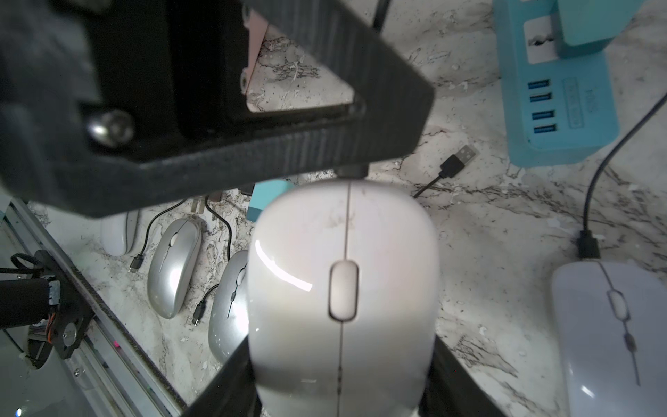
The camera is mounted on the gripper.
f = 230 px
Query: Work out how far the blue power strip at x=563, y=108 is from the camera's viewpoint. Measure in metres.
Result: It's roughly 0.154 m from the lens.
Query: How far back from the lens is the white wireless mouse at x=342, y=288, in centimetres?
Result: Roughly 6.1 cm.
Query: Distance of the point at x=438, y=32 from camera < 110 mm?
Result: nope
